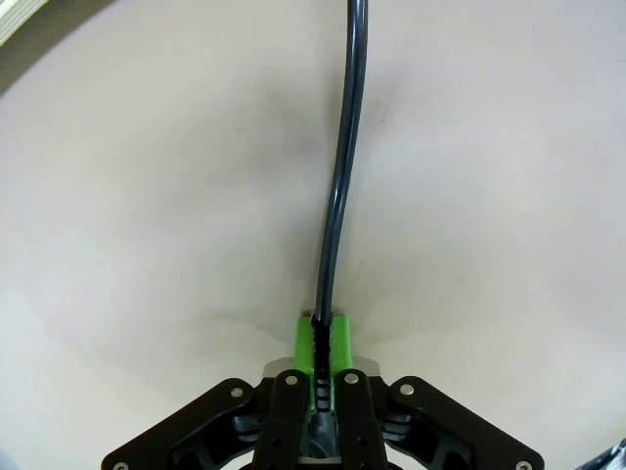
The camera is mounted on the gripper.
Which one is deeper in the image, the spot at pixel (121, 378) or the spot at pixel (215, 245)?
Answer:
spot at pixel (121, 378)
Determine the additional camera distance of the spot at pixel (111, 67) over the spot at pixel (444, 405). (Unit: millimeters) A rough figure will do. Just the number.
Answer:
38
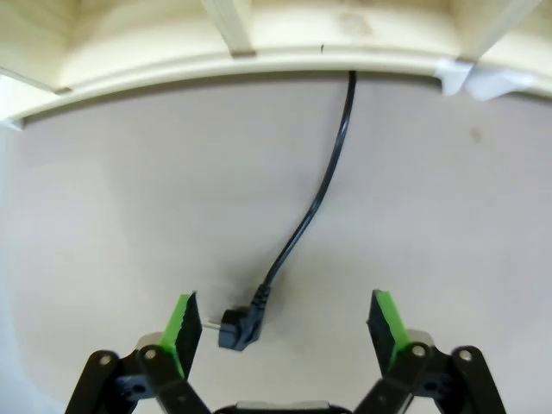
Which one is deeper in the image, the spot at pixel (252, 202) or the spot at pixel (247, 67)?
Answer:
spot at pixel (252, 202)
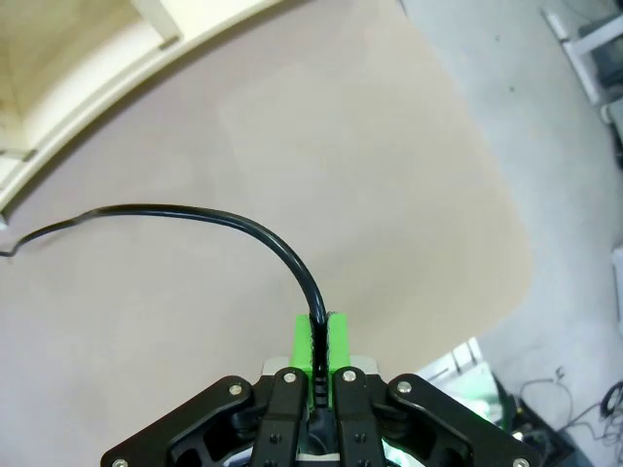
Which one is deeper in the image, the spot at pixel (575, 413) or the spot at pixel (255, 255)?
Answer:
spot at pixel (575, 413)
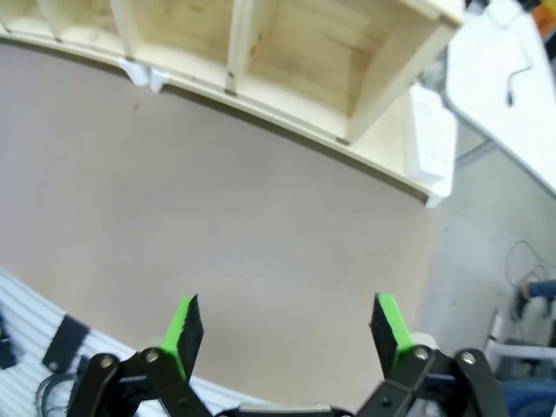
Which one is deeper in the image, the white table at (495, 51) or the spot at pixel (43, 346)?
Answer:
white table at (495, 51)
